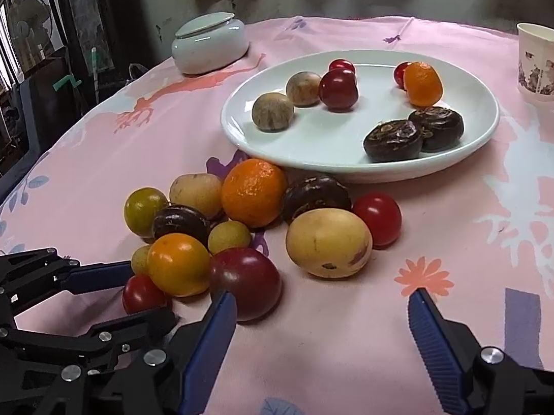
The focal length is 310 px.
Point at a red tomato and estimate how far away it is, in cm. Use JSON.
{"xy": [377, 209], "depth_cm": 18.0}
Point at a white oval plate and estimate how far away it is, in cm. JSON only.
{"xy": [321, 140], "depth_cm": 26.6}
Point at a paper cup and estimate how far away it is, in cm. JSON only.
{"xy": [544, 49], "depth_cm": 24.2}
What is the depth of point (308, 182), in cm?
18.1
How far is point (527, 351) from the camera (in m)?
0.129
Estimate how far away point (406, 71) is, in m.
0.274
